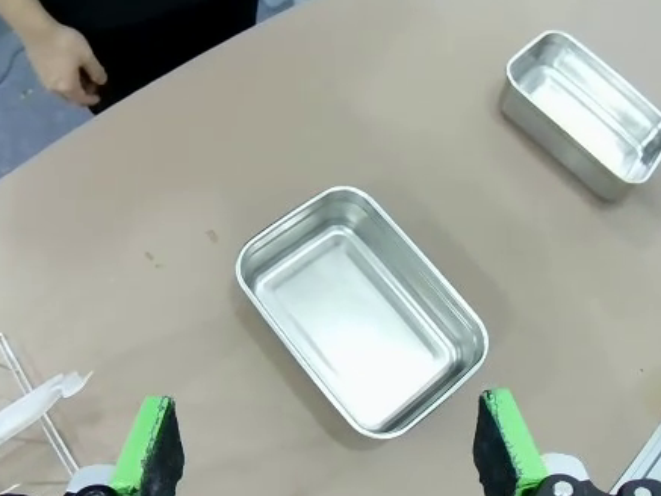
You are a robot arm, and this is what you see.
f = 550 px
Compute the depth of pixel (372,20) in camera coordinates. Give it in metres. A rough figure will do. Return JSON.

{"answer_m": 0.60}

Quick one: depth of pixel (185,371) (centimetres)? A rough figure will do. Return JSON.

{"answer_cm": 43}

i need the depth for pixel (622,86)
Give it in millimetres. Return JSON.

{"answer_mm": 529}

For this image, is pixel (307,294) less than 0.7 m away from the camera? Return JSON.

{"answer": true}

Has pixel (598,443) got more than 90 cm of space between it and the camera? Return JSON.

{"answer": false}

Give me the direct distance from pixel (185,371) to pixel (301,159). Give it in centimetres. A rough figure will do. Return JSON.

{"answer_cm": 22}

